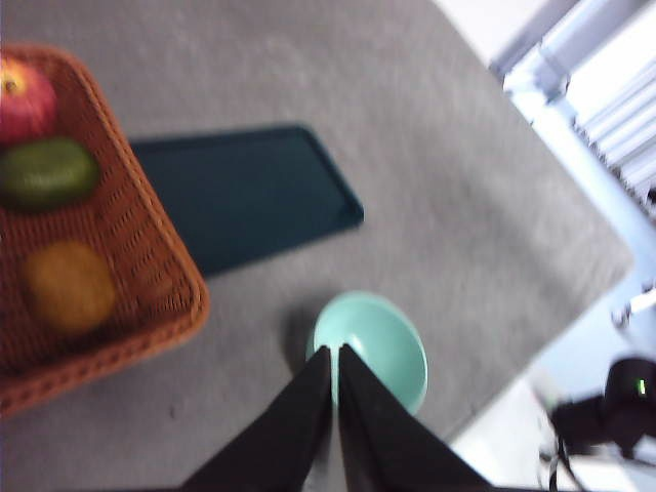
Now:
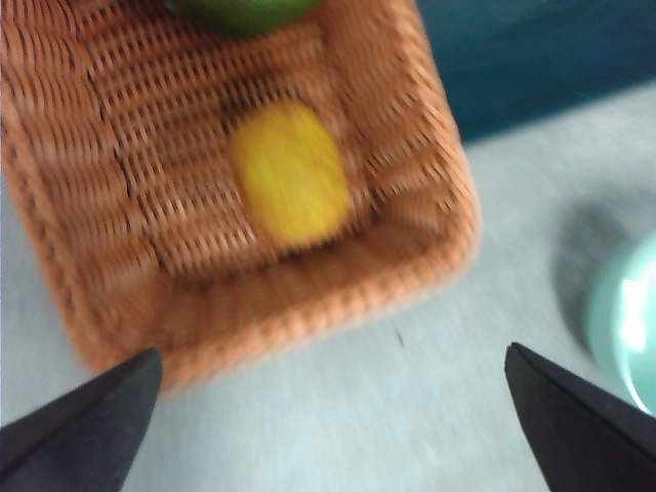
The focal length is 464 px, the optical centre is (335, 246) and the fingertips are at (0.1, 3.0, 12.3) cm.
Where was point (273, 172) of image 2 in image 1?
[54, 276]
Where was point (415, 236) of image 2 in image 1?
[166, 317]
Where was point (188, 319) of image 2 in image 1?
out of view
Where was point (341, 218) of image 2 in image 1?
[109, 308]
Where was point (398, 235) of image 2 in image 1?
[155, 321]
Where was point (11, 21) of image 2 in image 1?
out of view
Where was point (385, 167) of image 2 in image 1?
[145, 284]
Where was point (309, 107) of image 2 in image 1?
[85, 245]
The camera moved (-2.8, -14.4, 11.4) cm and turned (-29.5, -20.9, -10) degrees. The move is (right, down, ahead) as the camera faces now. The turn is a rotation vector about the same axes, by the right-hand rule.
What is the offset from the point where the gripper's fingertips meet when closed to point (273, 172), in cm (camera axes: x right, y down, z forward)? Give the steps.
Match in image 1: (54, 276)
Lens distortion: small
With the camera's turn undone = (54, 276) rotated by (29.5, 20.9, 10) degrees = (253, -2)
Parallax in y = -2 - 172 = -174 px
Pixels from centre = -2 - 246 = -248 px
Depth = (focal length · move down - pixels from centre · move ahead) / parallax = (464 · (-14.4) - (-248) · 11.4) / (-174) = (-6681.6 - (-2827.2)) / (-174) = -3854.4 / (-174) = 22.2 cm
Right of the camera = (x - centre x) · depth / focal length = (273 - 335) · 22.2 / 464 = -3.0 cm
Down from the camera = (y - centre y) · depth / focal length = (172 - 246) · 22.2 / 464 = -3.5 cm
Offset = (right, down, depth) - fingertips = (-3.0, -3.5, 22.2) - (0.1, 3.0, 12.3) = (-3.1, -6.5, 9.9) cm
Between the fingers? no
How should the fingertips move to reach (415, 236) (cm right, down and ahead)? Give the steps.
Match in image 1: (166, 317)
Lens distortion: small
With the camera's turn undone = (166, 317) rotated by (29.5, 20.9, 10) degrees = (352, 55)
Parallax in y = 55 - 236 = -181 px
Pixels from centre = 55 - 246 = -191 px
Depth = (focal length · move down - pixels from centre · move ahead) / parallax = (464 · (-14.4) - (-191) · 11.4) / (-181) = (-6681.6 - (-2177.4)) / (-181) = -4504.2 / (-181) = 24.9 cm
Right of the camera = (x - centre x) · depth / focal length = (415 - 335) · 24.9 / 464 = 4.3 cm
Down from the camera = (y - centre y) · depth / focal length = (236 - 246) · 24.9 / 464 = -0.5 cm
Offset = (right, down, depth) - fingertips = (4.3, -0.5, 24.9) - (0.1, 3.0, 12.3) = (4.2, -3.5, 12.6) cm
Between the fingers? no
